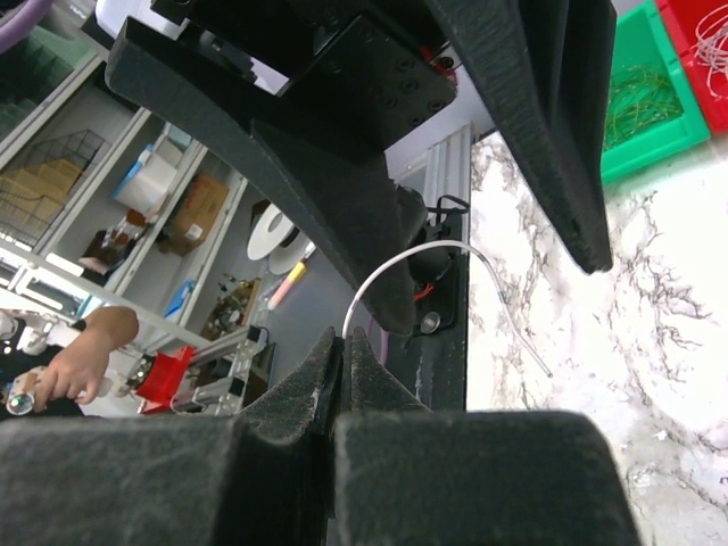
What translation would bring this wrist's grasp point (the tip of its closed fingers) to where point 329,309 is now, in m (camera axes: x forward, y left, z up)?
(0.625, 0.060, -0.039)

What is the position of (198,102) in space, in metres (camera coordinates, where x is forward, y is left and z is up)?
(0.128, 0.049, 0.050)

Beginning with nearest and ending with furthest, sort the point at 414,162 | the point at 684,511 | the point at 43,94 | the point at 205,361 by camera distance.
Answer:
the point at 684,511, the point at 414,162, the point at 205,361, the point at 43,94

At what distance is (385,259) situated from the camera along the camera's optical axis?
0.495 feet

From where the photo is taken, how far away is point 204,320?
8.143ft

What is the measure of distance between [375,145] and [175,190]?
7.849 feet

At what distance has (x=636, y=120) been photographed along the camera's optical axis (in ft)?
1.63

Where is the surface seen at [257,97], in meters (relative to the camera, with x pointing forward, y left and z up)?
(0.135, 0.033, 0.054)

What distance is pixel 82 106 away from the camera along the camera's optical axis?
2.21 metres

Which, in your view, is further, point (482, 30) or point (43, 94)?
point (43, 94)

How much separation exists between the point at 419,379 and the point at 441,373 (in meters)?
0.03

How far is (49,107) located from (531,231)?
2.34 m

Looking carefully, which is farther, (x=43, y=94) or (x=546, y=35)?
(x=43, y=94)

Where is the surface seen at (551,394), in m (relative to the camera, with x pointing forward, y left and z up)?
(0.411, -0.170, -0.109)

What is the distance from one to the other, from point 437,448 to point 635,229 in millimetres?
482

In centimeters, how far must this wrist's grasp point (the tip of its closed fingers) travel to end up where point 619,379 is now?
32.0

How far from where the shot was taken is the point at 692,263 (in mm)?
379

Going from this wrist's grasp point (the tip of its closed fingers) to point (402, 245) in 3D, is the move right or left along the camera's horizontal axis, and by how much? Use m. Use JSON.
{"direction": "right", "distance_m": 0.018}

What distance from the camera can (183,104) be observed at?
13.0 cm

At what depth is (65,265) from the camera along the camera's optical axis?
2.13 metres

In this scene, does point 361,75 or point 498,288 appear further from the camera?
point 498,288

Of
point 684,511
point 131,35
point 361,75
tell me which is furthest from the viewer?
point 684,511

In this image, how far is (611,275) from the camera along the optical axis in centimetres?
42.8

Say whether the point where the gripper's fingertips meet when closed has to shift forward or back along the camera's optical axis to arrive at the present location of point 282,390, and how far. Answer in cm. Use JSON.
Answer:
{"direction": "back", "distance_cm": 5.9}

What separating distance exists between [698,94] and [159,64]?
458mm

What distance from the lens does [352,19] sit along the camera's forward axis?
129 mm

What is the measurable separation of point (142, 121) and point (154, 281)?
0.87m
